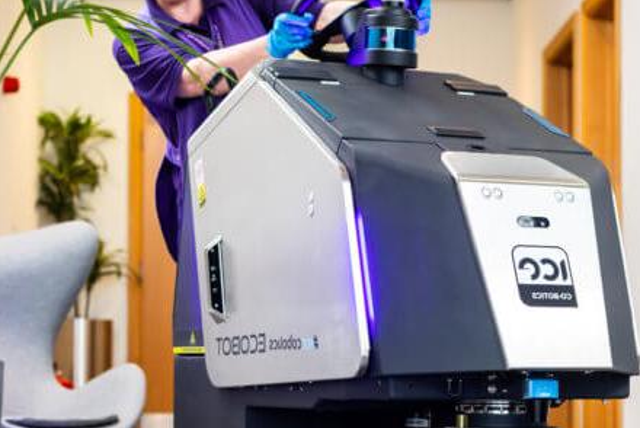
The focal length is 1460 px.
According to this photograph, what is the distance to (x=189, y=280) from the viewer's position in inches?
104

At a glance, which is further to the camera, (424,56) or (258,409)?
(424,56)

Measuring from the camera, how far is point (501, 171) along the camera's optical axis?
1.95m

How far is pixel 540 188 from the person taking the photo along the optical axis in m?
1.96

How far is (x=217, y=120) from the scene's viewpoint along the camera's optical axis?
240 cm

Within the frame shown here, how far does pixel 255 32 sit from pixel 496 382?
139 centimetres

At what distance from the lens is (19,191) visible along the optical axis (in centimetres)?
749

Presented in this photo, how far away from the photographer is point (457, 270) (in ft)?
6.13

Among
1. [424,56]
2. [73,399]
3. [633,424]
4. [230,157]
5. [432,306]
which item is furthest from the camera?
[424,56]

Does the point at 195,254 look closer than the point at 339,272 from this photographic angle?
No

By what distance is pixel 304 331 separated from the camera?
80.0 inches

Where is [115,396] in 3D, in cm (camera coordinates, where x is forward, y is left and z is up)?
(385, 54, -48)

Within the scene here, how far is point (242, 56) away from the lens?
2761 millimetres

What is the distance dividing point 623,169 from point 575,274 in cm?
304

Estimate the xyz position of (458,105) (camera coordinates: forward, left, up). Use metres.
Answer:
(2.21, -0.21, 0.16)

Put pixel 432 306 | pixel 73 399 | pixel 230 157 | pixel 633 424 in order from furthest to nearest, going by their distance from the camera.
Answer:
1. pixel 633 424
2. pixel 73 399
3. pixel 230 157
4. pixel 432 306

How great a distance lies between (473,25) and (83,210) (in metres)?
2.39

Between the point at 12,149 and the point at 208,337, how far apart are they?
507 cm

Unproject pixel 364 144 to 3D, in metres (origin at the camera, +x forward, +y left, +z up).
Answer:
(1.94, -0.06, 0.09)

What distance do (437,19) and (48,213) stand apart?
239cm

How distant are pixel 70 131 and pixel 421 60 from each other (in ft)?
6.39

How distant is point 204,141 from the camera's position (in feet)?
8.06
